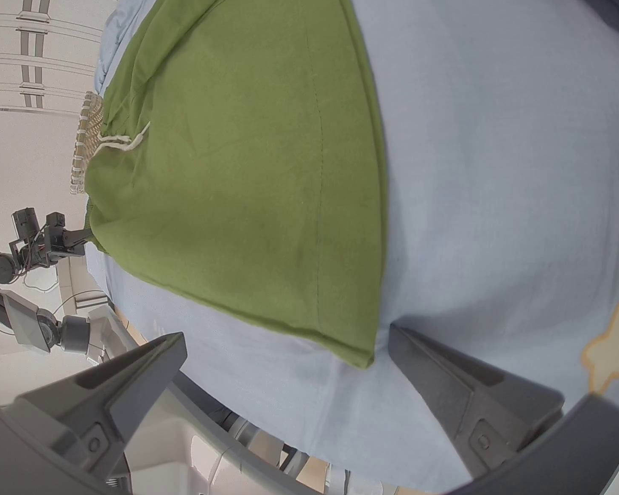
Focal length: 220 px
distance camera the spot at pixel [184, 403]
The depth is 7.1in.
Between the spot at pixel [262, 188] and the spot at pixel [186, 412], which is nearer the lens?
The spot at pixel [262, 188], I think.
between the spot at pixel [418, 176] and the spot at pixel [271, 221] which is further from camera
The spot at pixel [271, 221] is further away.
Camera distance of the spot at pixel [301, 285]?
About 3.6in from the camera.
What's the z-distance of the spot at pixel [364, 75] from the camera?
Depth: 2.8in.
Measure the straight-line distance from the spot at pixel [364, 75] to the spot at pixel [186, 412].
roughly 11.5in
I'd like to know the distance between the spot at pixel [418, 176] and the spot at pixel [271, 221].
Estimated: 2.6in.
